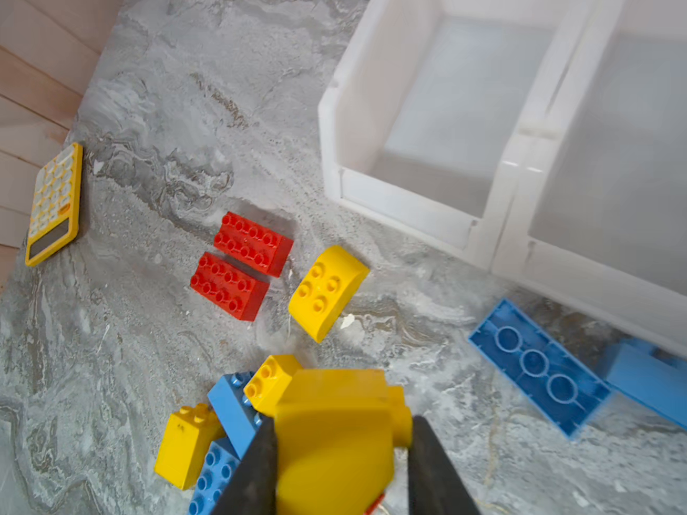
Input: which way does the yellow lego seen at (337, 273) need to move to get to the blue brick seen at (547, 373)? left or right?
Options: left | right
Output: right
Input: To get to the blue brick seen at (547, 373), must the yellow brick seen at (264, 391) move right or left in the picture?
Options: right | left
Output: right
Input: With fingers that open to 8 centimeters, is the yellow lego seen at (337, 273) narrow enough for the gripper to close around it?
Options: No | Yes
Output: Yes
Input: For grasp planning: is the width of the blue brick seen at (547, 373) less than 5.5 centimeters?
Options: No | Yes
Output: Yes
